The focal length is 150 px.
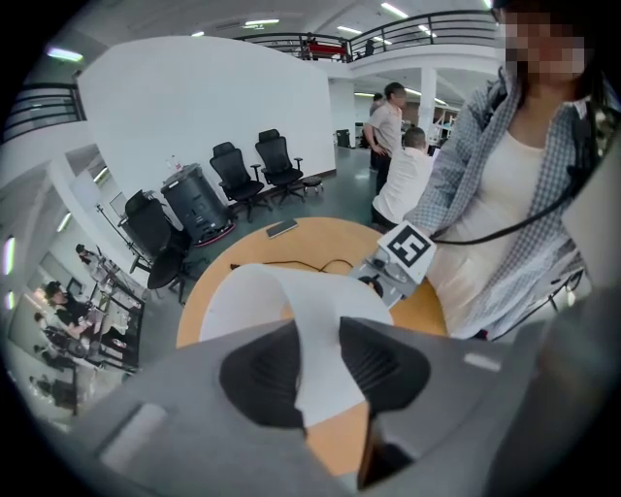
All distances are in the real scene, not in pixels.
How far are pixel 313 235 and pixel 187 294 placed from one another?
170.0 cm

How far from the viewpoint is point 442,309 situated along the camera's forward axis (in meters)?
0.34

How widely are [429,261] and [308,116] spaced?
9.527ft

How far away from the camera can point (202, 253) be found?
1.70 metres

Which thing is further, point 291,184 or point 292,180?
point 291,184

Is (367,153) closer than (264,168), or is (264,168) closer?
(264,168)

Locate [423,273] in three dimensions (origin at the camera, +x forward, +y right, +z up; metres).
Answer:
(0.191, 0.163, -0.039)

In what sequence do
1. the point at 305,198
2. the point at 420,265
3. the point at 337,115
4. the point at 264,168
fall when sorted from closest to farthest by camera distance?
the point at 420,265 → the point at 264,168 → the point at 305,198 → the point at 337,115

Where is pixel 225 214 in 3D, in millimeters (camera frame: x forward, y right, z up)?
(1949, -1354, 502)

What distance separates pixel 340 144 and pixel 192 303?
19.313ft

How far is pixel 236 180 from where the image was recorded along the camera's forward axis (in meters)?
1.97

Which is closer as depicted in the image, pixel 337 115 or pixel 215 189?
pixel 215 189

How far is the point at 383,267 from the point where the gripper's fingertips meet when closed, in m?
0.15

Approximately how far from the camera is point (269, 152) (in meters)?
1.95

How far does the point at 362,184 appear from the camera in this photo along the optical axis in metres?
2.45

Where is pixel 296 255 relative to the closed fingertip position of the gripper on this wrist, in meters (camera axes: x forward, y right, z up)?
(0.497, -0.090, 0.018)

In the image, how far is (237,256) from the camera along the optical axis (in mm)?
643

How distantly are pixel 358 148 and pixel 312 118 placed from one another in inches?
116.81

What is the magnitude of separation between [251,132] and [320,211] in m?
1.62

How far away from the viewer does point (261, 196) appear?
8.082ft

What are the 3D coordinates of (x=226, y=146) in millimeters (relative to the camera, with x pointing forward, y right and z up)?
(1646, -1284, 1459)

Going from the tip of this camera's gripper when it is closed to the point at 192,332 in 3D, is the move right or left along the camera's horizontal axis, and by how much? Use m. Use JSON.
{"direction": "left", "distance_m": 0.485}

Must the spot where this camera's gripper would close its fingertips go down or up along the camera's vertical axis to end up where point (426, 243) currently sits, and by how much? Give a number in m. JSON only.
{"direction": "up", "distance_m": 0.060}

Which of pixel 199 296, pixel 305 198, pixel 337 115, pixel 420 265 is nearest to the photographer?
pixel 420 265

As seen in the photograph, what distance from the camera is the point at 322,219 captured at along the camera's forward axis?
0.75 m

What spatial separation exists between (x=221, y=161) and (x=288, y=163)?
1.03 metres

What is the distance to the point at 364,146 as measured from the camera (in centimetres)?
436.3
